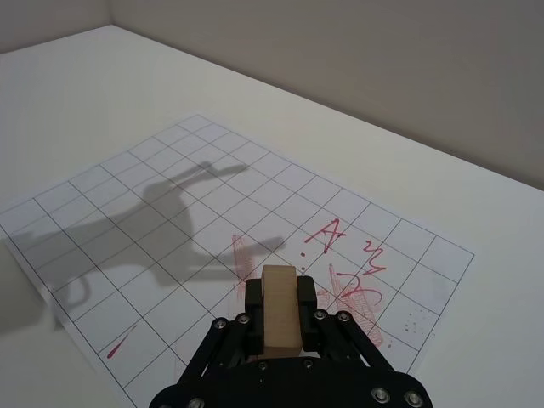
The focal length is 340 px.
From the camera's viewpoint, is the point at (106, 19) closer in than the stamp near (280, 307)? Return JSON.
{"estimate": false}
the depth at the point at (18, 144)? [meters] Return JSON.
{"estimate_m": 0.355}
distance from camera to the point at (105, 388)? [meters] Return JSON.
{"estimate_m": 0.196}
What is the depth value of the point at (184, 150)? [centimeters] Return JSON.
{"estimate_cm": 33.6}
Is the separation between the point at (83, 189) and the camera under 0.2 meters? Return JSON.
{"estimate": false}
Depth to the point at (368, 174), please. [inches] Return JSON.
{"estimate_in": 12.2}
